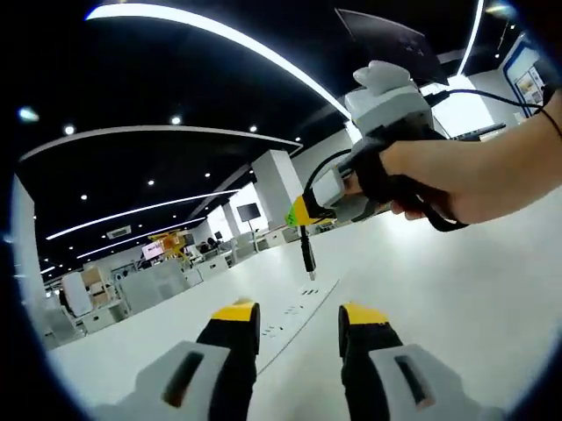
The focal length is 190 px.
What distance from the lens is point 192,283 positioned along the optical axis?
1.701 meters

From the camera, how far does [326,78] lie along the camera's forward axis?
2.517 metres

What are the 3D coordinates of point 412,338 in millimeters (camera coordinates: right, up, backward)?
(85, -88, -92)

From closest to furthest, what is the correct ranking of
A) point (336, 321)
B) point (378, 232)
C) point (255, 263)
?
point (336, 321) < point (378, 232) < point (255, 263)

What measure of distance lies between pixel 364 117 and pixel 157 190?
4.774 meters

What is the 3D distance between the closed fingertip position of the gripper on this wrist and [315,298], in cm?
12.0

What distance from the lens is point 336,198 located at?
0.484ft

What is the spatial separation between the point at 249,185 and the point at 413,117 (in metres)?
5.942

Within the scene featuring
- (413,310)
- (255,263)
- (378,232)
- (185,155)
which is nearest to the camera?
(413,310)

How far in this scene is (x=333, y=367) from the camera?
0.098 metres

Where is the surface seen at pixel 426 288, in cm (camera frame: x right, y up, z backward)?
(12.9, -7.1, -13.8)

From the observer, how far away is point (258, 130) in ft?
11.421

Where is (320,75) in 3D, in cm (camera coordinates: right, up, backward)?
(41.9, 232.1, -241.4)

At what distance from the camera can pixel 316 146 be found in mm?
5186

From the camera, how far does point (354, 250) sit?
1.211ft

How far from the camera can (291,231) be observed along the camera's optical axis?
332.5cm

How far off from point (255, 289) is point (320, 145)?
530.7cm

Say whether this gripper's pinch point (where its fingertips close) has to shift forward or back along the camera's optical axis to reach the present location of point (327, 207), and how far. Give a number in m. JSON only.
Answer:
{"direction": "forward", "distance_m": 0.041}

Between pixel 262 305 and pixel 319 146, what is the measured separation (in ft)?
17.707

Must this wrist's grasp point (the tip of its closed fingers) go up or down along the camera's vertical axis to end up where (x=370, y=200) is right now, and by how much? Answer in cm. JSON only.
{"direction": "up", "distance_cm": 6.4}

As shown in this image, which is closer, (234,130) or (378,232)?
(378,232)

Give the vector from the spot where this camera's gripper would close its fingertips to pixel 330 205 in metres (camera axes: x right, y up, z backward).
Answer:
(0.034, 0.059, -0.036)

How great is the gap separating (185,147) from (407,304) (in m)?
3.642

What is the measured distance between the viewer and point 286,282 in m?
0.330

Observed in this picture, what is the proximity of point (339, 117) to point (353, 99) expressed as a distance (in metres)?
4.759

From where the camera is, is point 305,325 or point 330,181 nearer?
point 330,181

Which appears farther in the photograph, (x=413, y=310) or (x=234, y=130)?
(x=234, y=130)
